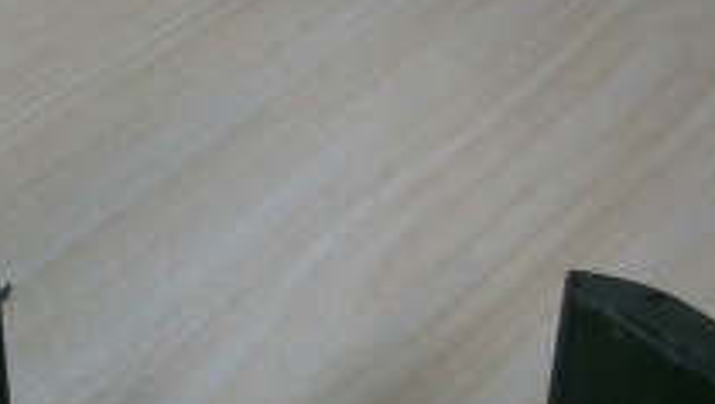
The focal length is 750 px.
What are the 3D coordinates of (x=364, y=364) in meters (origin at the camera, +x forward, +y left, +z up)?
(0.130, -0.001, -0.028)

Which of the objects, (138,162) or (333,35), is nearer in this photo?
(138,162)

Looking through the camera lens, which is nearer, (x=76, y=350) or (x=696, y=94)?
(x=76, y=350)

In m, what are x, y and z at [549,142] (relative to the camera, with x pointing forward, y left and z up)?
(0.166, -0.039, 0.012)

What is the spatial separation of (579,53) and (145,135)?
10.1 centimetres

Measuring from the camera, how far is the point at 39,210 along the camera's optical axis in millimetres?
132

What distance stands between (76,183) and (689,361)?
0.106m

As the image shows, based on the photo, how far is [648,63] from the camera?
185 mm

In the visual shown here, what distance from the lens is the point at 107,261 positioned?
0.426ft

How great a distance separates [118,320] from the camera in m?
0.124

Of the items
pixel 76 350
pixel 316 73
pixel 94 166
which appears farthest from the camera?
pixel 316 73

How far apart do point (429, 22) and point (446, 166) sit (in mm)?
40

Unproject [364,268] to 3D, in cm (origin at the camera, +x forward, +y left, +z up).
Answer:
(14.0, -0.1, -1.3)

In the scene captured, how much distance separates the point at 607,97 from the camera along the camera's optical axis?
0.177 meters

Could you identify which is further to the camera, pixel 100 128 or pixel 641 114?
pixel 641 114

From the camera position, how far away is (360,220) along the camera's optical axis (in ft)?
0.479

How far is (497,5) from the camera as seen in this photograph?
0.187 metres

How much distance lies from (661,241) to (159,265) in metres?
0.098

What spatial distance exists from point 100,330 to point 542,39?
4.72 inches

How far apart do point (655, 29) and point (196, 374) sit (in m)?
0.137

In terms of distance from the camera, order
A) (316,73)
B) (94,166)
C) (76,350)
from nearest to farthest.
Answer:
(76,350), (94,166), (316,73)

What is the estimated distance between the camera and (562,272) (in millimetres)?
149

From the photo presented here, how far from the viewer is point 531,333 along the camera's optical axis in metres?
0.140
